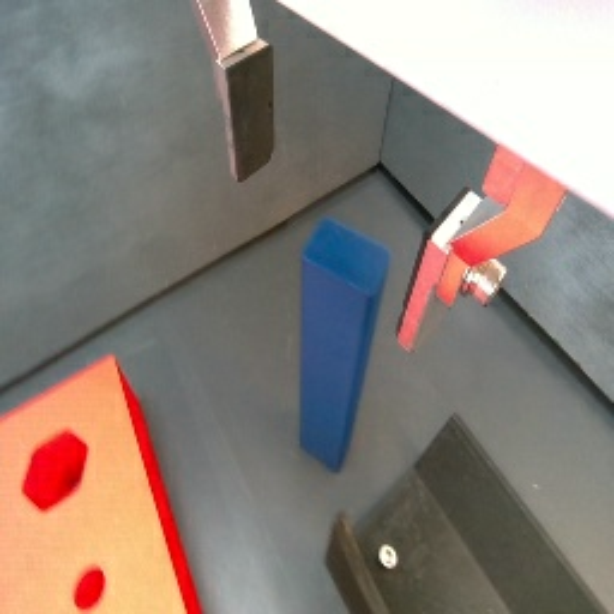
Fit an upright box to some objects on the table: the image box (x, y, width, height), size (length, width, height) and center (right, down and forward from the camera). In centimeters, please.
1. blue rectangular block: [300, 218, 89, 252], [3.3, 2.3, 15.0], [1.5, 3.2, 21.2] cm

